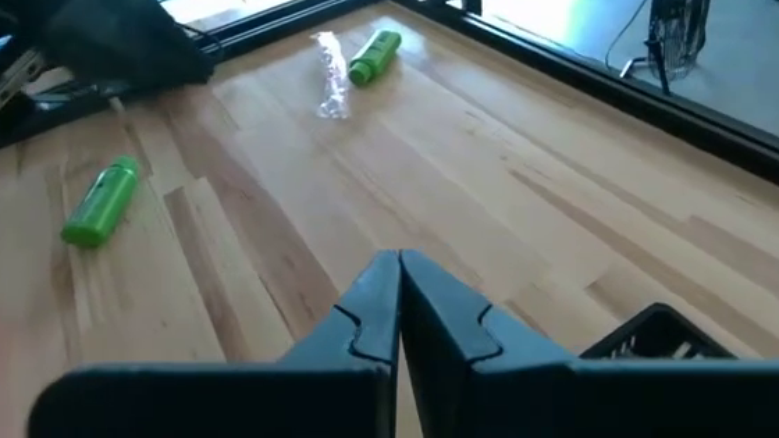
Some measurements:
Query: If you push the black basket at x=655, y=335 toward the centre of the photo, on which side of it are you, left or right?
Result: Right
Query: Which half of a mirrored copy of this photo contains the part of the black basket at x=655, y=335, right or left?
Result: Left
